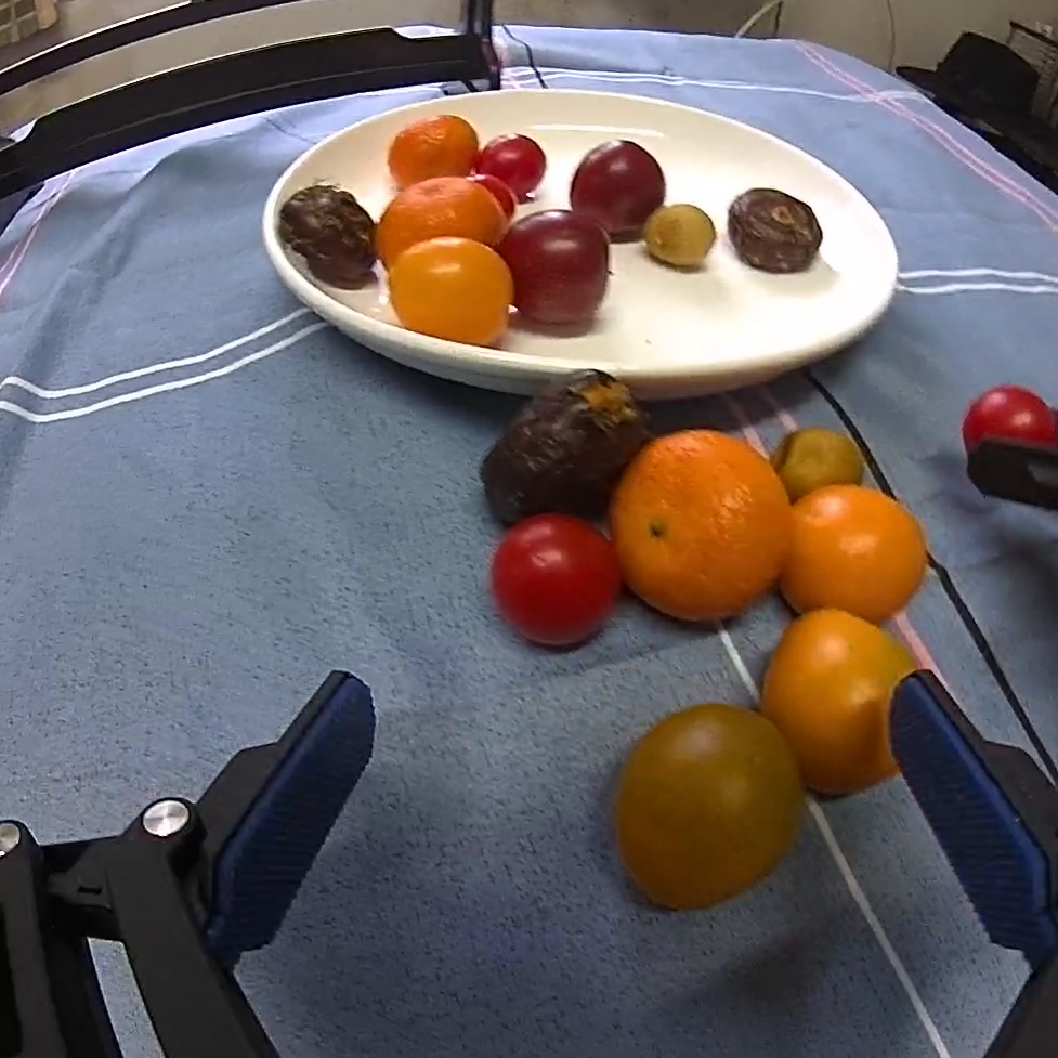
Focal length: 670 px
The gripper's maximum opening is 1 centimeter. Is the red tomato located at (556, 579) narrow enough to go between the fingers? True or false?

False.

right or left: where does the dark brown fruit located at (564, 446) have to go to get to the orange fruit located at (830, 695)?

Right.

If you start at the greenish-orange fruit located at (707, 804) and move toward the dark brown fruit located at (564, 446) in the picture, do you go down or up?

Up.

which way must the greenish-orange fruit located at (707, 804) travel sideways to end up centred in the photo?

Left.

